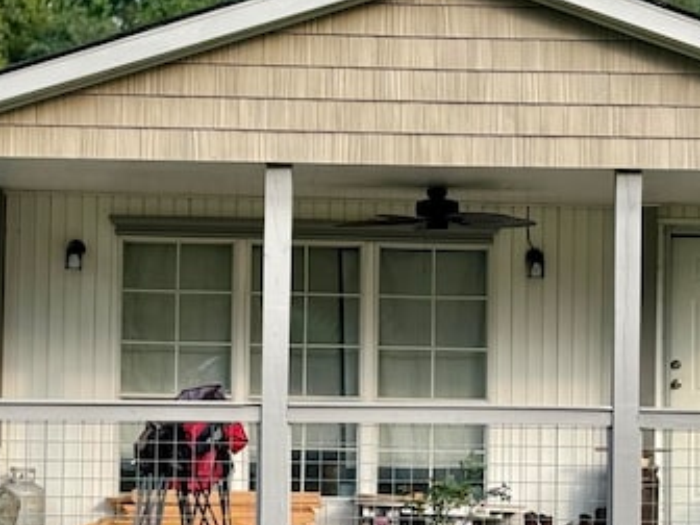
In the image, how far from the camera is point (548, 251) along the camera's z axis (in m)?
12.5

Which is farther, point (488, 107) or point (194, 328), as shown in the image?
point (194, 328)

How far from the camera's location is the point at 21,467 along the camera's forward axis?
1176cm

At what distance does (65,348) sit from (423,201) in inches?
102

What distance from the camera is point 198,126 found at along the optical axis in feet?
31.6

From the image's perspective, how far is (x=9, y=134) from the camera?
31.5 feet

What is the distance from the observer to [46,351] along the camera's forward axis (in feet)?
40.5

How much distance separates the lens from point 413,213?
12471mm

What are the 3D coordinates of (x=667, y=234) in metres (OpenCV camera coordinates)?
(2.12, -0.19, 12.47)

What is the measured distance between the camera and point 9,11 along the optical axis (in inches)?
1317

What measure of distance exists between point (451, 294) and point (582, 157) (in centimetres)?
310

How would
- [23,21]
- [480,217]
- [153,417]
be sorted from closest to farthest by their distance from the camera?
[153,417]
[480,217]
[23,21]

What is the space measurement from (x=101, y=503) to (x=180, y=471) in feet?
4.72

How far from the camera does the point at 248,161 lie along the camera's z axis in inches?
381

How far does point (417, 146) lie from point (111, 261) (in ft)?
11.3

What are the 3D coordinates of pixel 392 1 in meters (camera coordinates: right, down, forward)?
(0.22, -1.35, 9.70)

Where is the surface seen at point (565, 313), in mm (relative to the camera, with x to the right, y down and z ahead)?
(1444, 342, 12526)

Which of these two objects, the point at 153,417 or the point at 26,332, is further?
the point at 26,332

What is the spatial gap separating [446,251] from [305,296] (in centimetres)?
100

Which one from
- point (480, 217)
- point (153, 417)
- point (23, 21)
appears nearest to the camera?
point (153, 417)

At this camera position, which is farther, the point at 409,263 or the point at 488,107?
the point at 409,263

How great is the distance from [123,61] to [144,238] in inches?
123

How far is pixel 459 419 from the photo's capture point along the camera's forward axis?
9513 millimetres
